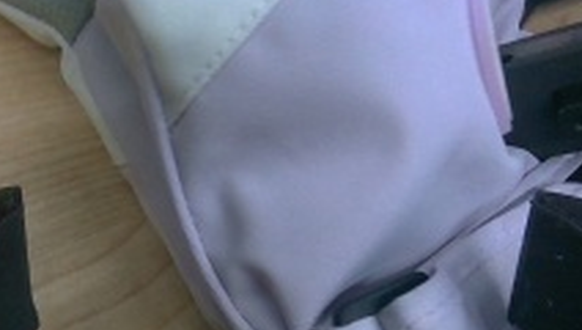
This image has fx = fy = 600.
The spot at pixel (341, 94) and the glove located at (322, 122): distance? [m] ~0.005 meters
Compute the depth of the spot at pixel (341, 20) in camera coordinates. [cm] ~9.8 centimeters
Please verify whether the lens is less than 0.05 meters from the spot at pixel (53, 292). no
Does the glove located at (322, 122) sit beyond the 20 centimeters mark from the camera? no
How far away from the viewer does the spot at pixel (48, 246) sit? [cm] ~11.5 centimeters
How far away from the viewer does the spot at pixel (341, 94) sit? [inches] ~3.9 inches
